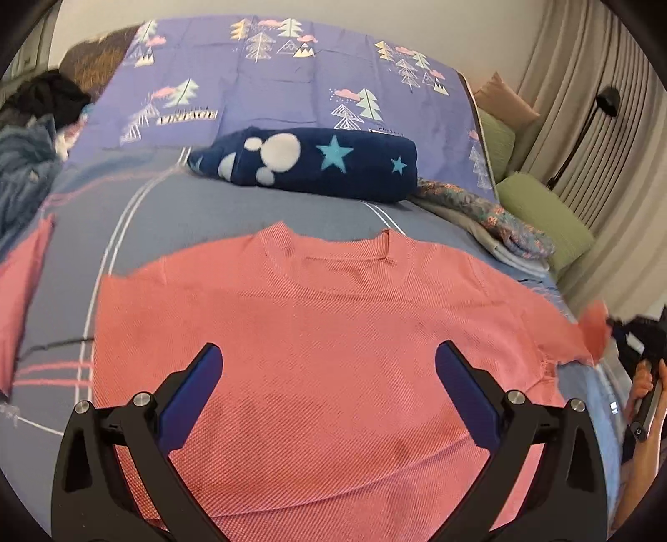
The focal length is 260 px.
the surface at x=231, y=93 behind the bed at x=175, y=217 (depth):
33.7 cm
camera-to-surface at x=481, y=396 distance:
6.7 cm
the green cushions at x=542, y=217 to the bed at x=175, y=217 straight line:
125.3 cm
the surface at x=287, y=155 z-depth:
34.4 cm
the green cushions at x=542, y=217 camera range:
82.3 cm
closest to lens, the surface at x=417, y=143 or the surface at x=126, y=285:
the surface at x=126, y=285
